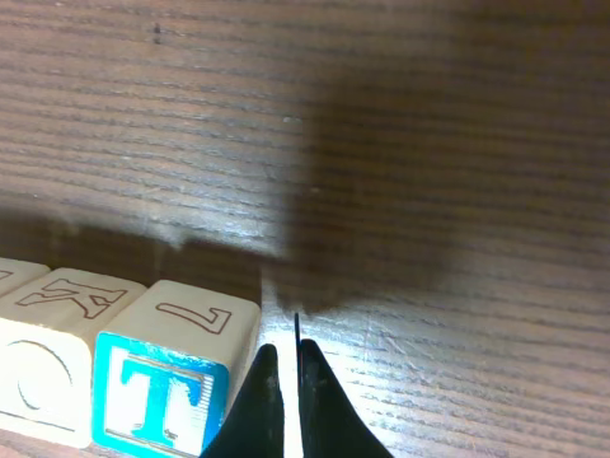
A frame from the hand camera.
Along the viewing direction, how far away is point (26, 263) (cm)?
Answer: Looks like 11.4 cm.
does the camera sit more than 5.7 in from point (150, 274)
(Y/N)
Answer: N
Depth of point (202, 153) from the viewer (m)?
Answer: It's roughly 0.102 m from the lens.
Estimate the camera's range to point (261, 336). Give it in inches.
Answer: Approximately 4.5 in.
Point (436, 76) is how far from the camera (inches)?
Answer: Close to 3.6 in.
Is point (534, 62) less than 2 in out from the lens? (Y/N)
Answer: N
